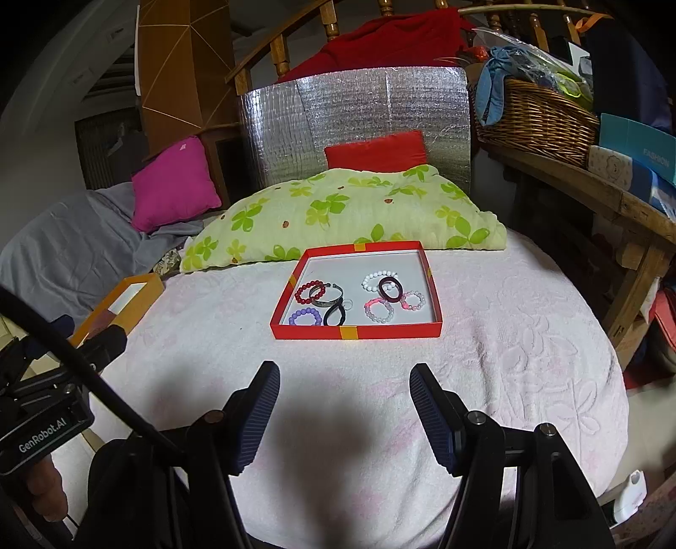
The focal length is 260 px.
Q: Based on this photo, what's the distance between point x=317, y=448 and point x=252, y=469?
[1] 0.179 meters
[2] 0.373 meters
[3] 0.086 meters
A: 3
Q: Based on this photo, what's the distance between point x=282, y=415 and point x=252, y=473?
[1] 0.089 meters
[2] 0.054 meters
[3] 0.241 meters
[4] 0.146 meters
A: 1
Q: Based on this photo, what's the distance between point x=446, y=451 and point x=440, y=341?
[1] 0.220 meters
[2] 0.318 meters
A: 2
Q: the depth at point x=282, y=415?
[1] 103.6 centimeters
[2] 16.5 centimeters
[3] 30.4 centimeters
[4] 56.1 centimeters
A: 3
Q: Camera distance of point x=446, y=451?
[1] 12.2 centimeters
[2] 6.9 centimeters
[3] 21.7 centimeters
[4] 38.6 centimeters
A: 2
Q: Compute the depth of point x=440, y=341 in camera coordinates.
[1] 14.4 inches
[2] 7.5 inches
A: 1
